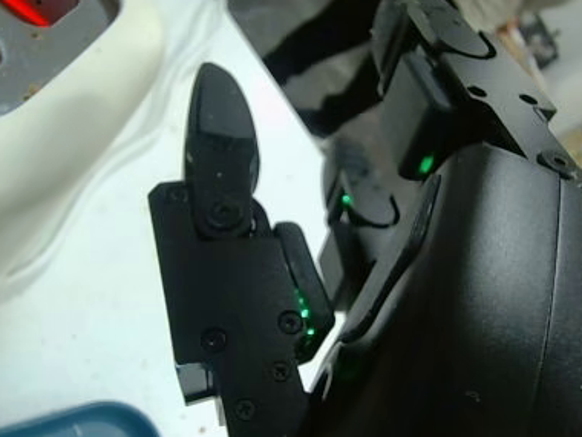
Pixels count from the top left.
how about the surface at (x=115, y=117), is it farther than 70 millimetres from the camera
yes
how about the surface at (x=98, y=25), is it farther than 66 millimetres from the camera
yes
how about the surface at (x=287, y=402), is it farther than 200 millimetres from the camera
no
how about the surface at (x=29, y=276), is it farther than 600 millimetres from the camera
no
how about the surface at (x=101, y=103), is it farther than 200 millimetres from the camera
no
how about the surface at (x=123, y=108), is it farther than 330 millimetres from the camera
no
